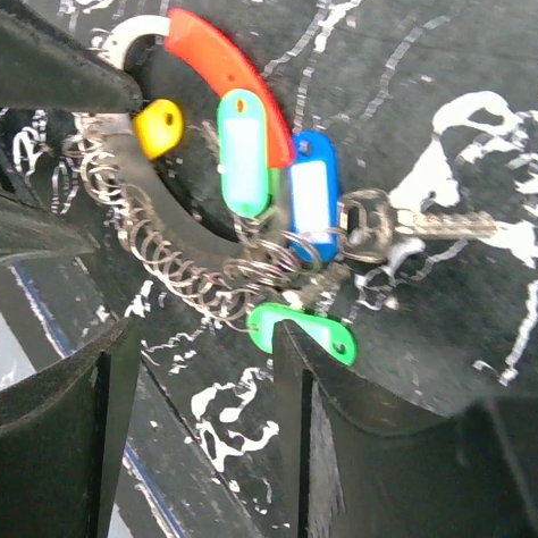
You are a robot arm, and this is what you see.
### In standard pixel coordinates, does the yellow key at (x=159, y=123) have a smaller x-coordinate than the green-tagged key at (x=336, y=333)?
[A] no [B] yes
[B] yes

### As the camera sees it, are both 'the gripper isn't left of the green-tagged key at (x=336, y=333)' and 'the green-tagged key at (x=336, y=333) isn't right of the gripper' true?
[A] no [B] yes
[A] no

